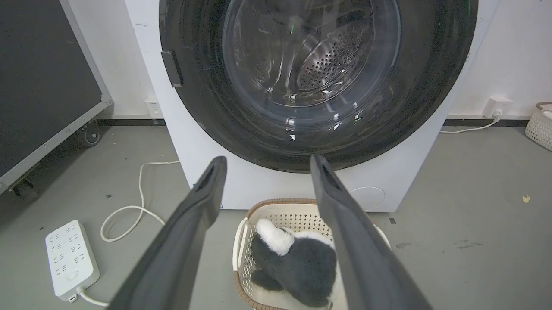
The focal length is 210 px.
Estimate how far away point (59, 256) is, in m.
0.553
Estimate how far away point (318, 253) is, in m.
0.445
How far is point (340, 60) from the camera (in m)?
0.409
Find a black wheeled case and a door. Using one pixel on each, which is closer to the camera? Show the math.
Black wheeled case: at (43, 85), depth ≈ 72.4 cm
Door: at (202, 103), depth ≈ 40.5 cm
Compare the depths: 40.5 < 72.4
Answer: door
